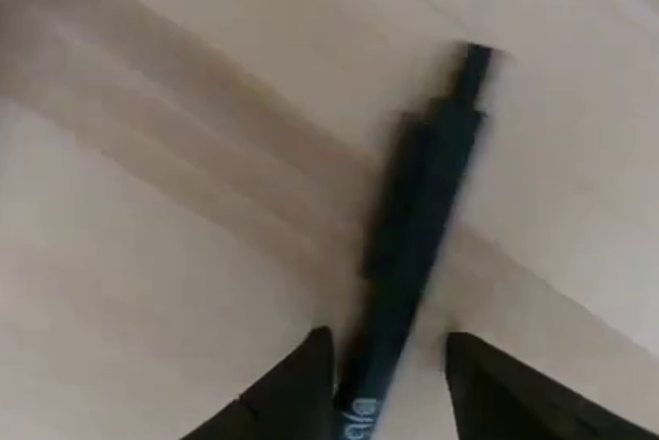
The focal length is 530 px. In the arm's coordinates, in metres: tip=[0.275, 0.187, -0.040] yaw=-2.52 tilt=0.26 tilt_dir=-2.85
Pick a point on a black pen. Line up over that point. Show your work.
Black pen: pixel (417, 195)
Where the gripper would land: (390, 352)
Error right in the image ≈ 0.004 m
Error up in the image ≈ 0.033 m
Image right, in the arm's axes = (cos(yaw), sin(yaw)) = (cos(-2.52), sin(-2.52)) = (-0.813, -0.582)
Image up, in the arm's axes = (-sin(yaw), cos(yaw)) = (0.582, -0.813)
Move = error right × image right + error up × image up = 0.004 × (-0.813, -0.582) + 0.033 × (0.582, -0.813) = (0.016, -0.029) m
New position = tip + move = (0.275, 0.187) + (0.016, -0.029) = (0.291, 0.158) m
Distance to move = √(0.016² + (-0.029)²) = 0.033 m
Lined up to begin with (within 0.02 m)? 0.033 ≥ 0.02, so no
